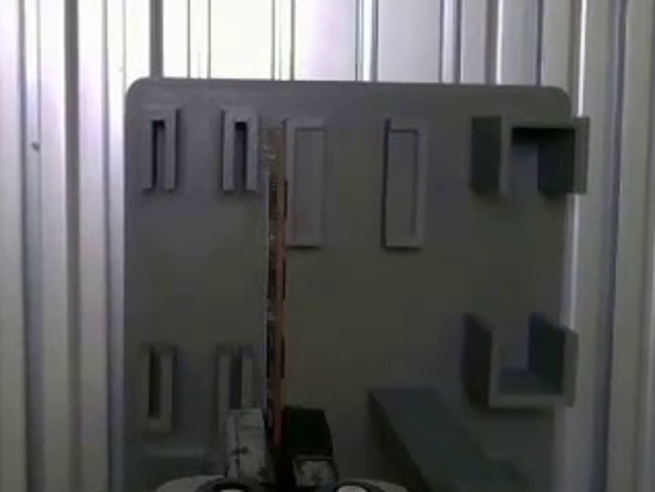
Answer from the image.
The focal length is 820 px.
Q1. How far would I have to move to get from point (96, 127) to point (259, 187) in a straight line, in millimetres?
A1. 81 millimetres

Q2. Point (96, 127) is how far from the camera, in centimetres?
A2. 36.7 centimetres

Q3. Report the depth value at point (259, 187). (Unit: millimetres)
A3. 371 millimetres

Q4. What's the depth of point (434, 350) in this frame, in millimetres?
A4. 400 millimetres

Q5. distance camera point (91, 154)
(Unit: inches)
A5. 14.5 inches

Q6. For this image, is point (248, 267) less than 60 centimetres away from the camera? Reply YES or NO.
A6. YES

